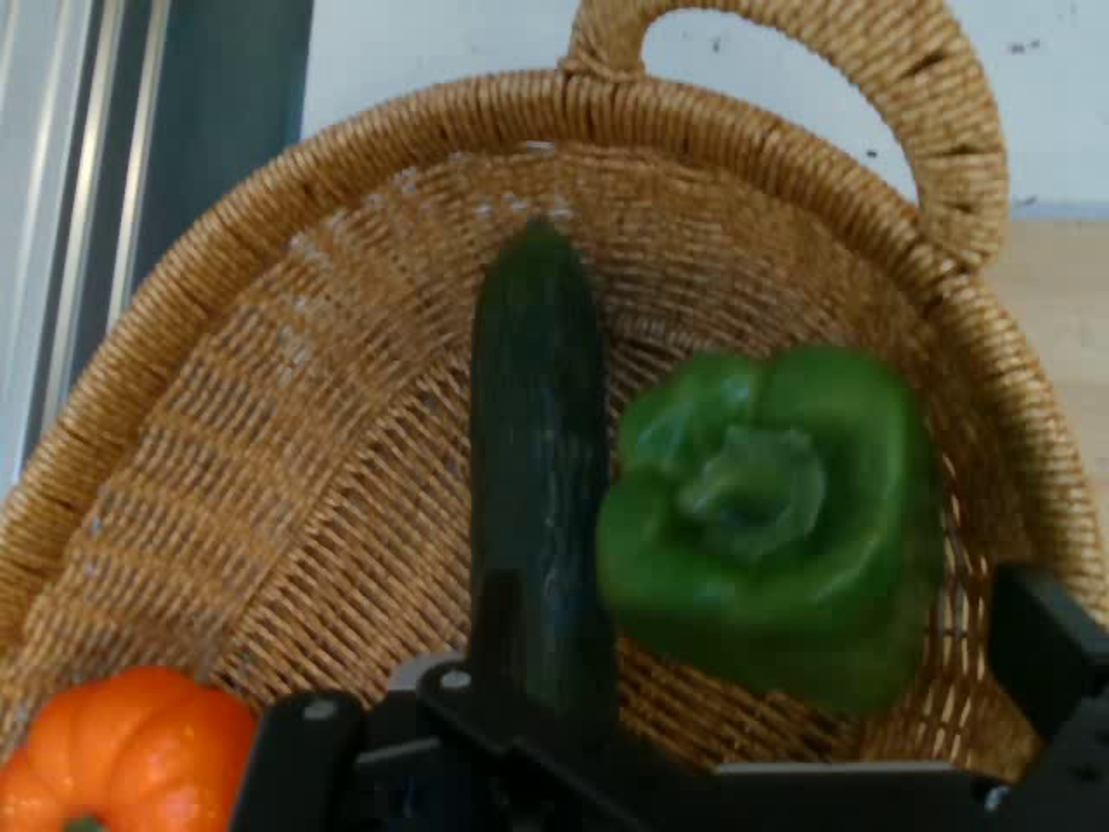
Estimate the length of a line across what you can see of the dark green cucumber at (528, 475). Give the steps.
Real span: about 3.6 cm
Edge pixels: (472, 478), (605, 473)
Span in pixels = sqrt((605 - 472)^2 + (478 - 473)^2) = 133 px
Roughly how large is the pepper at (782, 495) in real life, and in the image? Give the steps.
Real span: about 7.8 cm
Edge pixels: (740, 682), (816, 345)
Span in pixels = sqrt((816 - 740)^2 + (682 - 345)^2) = 345 px
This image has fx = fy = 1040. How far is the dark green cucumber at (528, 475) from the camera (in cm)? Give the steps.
Distance from the camera = focal length * real span / span in pixels = 1040 * 3.6 / 133 = 28.2 cm
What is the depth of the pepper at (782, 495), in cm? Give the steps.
Distance from the camera = focal length * real span / span in pixels = 1040 * 7.8 / 345 = 23.5 cm
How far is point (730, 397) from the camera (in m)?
0.241
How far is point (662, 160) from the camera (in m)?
0.270
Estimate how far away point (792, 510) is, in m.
0.223
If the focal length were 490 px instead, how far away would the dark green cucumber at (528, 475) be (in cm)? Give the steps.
Distance from the camera = focal length * real span / span in pixels = 490 * 3.6 / 133 = 13.3 cm
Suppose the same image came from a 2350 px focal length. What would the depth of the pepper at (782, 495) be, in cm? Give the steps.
Distance from the camera = focal length * real span / span in pixels = 2350 * 7.8 / 345 = 53.1 cm
